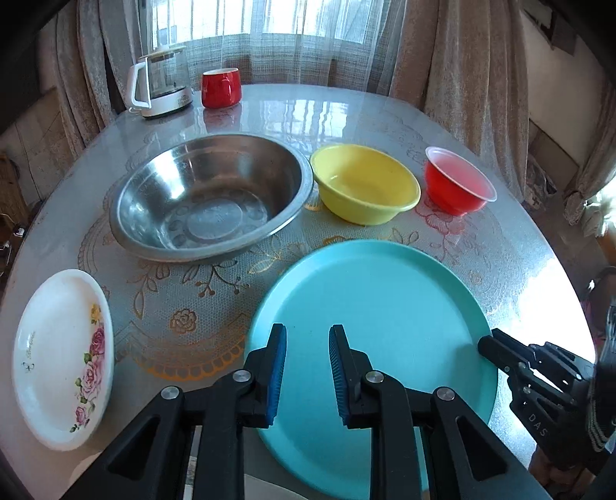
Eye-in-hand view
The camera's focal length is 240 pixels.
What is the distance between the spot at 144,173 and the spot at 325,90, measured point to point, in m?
Best guess: 0.619 m.

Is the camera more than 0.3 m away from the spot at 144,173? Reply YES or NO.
NO

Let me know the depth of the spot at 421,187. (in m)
0.292 m from the camera.

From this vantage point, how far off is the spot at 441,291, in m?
Close to 0.190 m.

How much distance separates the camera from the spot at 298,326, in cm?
It's about 15.9 cm away.

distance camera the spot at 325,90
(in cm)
Looks like 55.0 cm.

